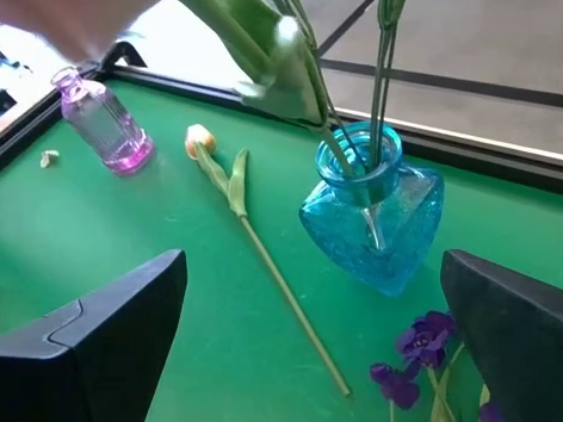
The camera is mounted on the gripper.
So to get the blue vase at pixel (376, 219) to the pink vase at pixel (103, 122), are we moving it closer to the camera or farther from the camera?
farther
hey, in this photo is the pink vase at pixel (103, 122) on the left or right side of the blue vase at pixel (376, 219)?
left
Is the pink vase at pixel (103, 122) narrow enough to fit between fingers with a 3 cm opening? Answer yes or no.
no
